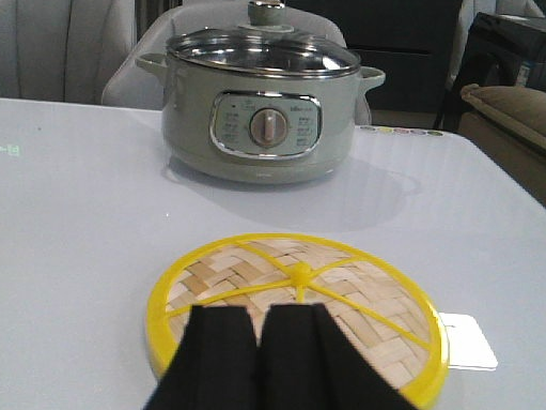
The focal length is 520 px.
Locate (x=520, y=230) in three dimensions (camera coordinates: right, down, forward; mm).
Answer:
(272, 28, 593)

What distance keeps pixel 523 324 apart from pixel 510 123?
1155 millimetres

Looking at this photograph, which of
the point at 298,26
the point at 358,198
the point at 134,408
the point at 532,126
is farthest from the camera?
the point at 532,126

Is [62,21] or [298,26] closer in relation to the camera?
[298,26]

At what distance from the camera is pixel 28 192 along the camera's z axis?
55.7 cm

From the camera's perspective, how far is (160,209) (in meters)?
0.55

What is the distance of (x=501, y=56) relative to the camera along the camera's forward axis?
6.502 ft

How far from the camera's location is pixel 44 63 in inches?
56.50

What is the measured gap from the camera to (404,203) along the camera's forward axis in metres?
0.63

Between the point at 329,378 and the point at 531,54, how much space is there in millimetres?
1930

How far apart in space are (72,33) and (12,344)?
1.25 meters

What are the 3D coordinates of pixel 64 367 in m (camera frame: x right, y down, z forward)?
(-0.136, 0.106, 0.342)

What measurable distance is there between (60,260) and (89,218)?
0.254 ft

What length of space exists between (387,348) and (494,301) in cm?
16.1

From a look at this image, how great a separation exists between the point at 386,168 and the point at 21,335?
0.51 meters

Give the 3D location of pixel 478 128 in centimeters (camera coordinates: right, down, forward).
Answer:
(61.6, -22.8, 161.7)

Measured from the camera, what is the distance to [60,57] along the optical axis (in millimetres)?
1433

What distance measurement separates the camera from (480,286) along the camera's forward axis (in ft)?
1.58

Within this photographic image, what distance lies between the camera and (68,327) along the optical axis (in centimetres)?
37.7

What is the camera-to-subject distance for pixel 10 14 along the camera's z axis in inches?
54.33

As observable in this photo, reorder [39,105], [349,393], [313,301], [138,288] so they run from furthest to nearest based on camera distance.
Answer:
[39,105]
[138,288]
[313,301]
[349,393]

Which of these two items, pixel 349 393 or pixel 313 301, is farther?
pixel 313 301

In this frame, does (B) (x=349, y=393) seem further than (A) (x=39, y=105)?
No
